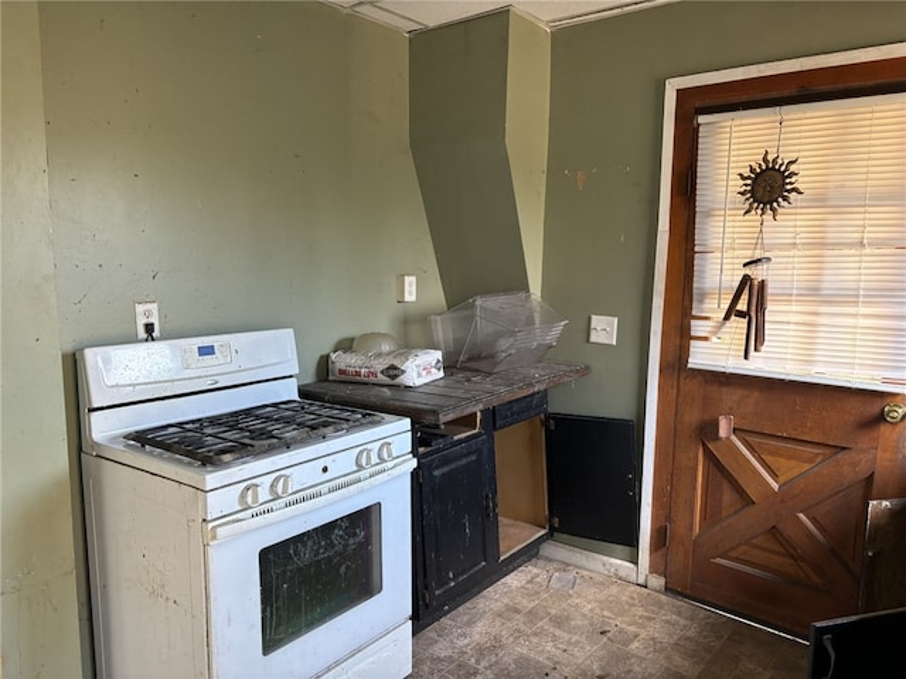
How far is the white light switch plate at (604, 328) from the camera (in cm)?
277.3
